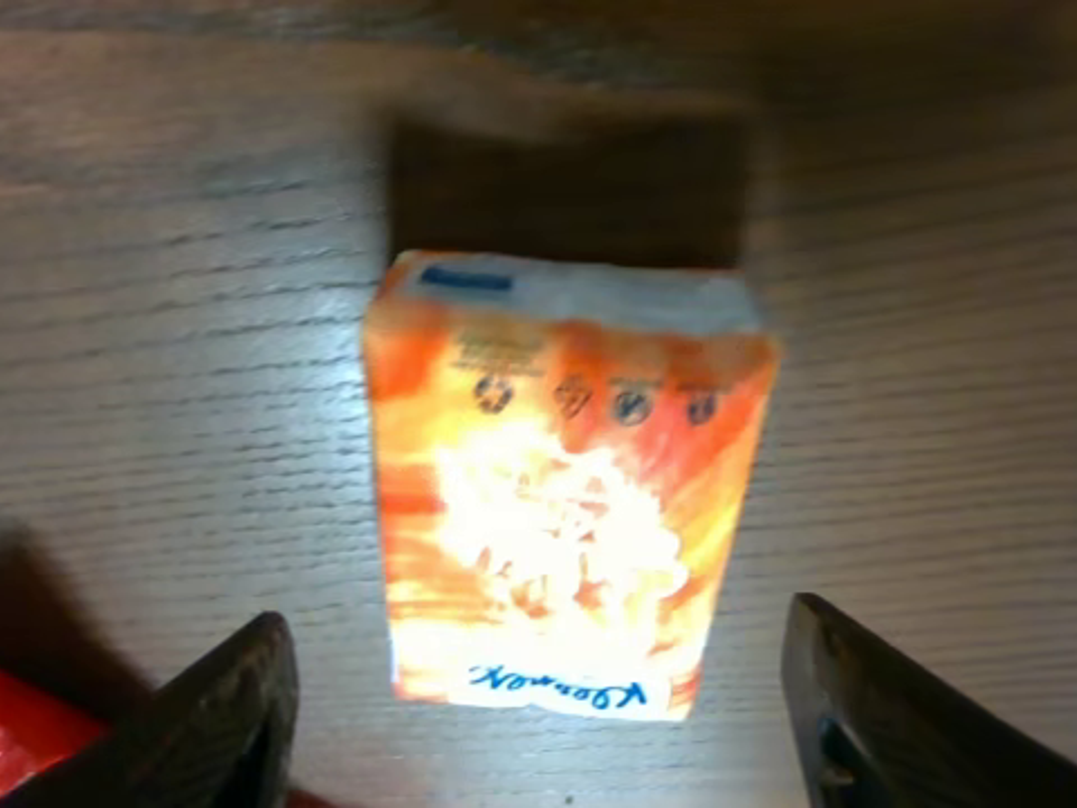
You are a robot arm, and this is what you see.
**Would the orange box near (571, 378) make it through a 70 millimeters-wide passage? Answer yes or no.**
Yes

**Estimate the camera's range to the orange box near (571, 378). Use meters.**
0.085 meters

